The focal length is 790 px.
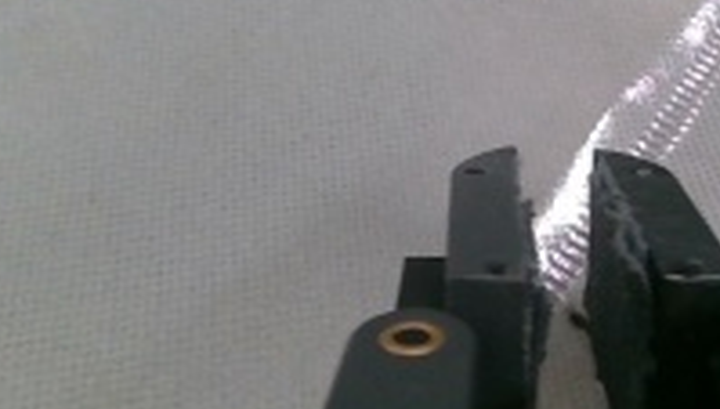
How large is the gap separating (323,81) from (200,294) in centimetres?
4.0

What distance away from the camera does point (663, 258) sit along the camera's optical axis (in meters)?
0.075

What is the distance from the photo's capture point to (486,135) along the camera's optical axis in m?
0.124

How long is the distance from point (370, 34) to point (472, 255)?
0.216 ft

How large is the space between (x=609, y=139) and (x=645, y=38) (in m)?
0.025

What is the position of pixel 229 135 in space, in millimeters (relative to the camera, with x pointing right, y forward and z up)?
(-20, 128, 11)

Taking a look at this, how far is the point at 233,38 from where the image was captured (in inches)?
5.33

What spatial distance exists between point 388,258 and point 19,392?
0.172 feet

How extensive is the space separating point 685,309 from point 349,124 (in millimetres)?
68

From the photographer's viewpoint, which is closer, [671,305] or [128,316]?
[671,305]

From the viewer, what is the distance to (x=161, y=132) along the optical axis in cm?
12.9

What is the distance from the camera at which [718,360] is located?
74 mm

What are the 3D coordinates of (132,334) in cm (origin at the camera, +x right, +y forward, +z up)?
(-3.1, 11.5, -1.8)

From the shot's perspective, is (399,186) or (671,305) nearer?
(671,305)

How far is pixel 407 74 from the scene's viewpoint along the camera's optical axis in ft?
0.431

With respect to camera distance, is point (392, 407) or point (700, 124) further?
point (700, 124)

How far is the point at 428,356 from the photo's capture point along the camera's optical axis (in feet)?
0.225

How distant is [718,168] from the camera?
0.374 feet

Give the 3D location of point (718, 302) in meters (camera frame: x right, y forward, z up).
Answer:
(0.035, 0.072, -0.010)

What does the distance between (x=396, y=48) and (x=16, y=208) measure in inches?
2.48

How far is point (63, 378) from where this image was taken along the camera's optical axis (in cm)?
11.3
